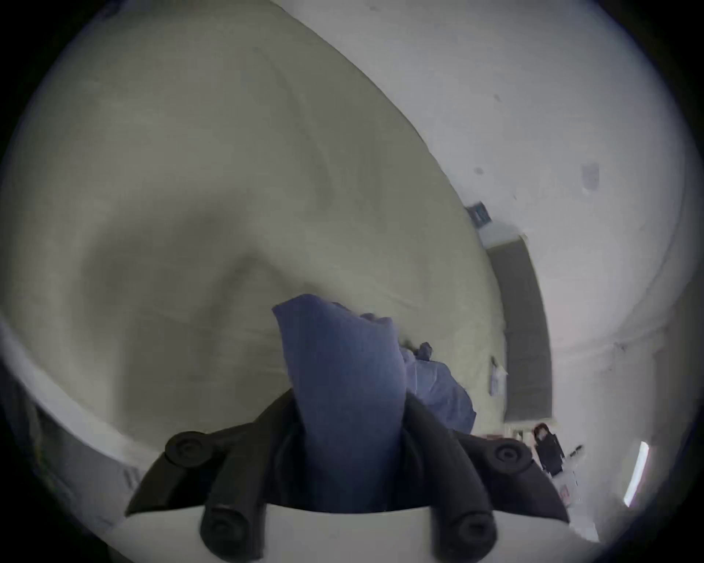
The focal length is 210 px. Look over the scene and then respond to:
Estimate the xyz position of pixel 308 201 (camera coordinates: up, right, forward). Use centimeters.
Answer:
(8.9, -4.8, 21.2)

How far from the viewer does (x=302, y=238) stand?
0.648ft

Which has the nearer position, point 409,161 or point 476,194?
point 409,161

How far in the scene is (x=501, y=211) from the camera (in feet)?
3.556

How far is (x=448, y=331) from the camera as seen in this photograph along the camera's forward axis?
0.416m

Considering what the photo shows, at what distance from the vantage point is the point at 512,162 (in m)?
0.794

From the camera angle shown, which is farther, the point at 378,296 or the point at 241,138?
the point at 378,296

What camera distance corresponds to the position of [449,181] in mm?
1023

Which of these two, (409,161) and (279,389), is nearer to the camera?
(279,389)

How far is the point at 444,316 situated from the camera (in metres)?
0.410

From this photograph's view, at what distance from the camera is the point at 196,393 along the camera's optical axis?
0.344 ft

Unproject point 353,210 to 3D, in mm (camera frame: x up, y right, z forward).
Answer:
(94, 1, 263)

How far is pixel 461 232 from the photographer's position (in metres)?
0.758

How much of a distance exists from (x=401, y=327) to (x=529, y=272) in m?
1.268

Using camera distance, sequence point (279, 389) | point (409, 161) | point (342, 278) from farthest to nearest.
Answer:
point (409, 161) > point (342, 278) > point (279, 389)

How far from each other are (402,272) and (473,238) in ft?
2.922

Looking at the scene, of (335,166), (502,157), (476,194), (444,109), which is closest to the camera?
(335,166)

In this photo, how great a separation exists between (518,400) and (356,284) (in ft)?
3.681

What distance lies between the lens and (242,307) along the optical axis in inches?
5.69

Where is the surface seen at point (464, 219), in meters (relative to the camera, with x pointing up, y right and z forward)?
(0.317, 0.562, 0.922)

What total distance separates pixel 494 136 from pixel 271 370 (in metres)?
1.268

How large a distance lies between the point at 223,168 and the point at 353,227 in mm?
164

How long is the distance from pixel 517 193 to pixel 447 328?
3.797 ft
